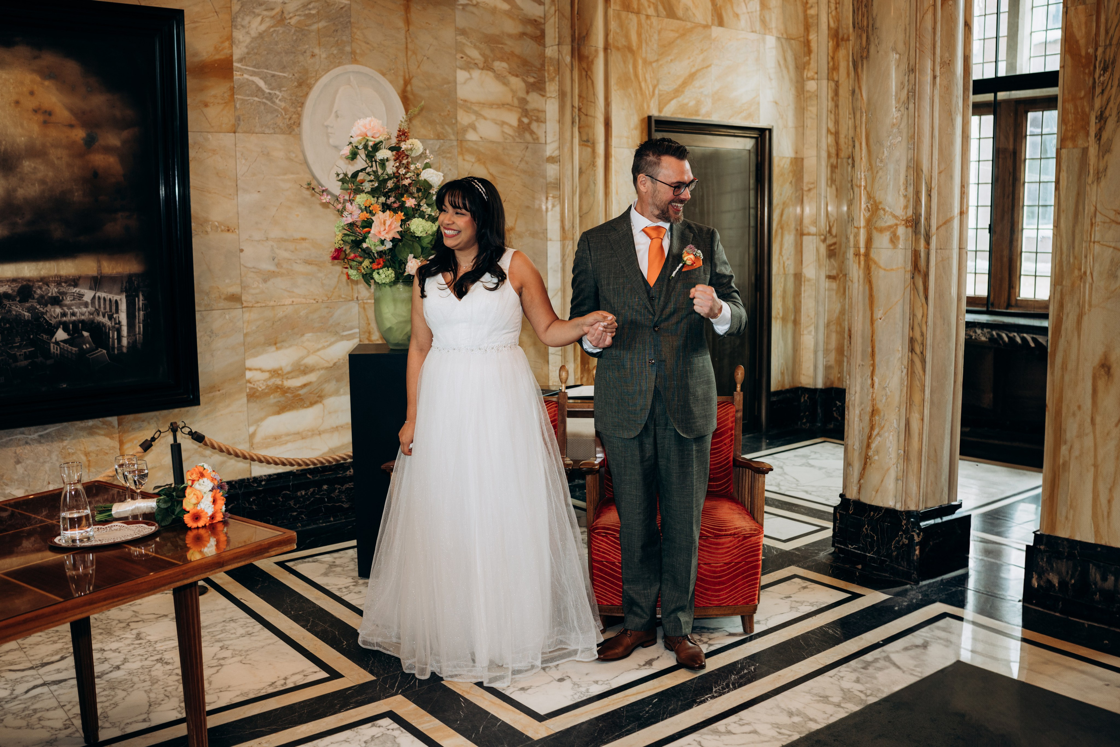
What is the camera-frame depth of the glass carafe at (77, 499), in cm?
280.8
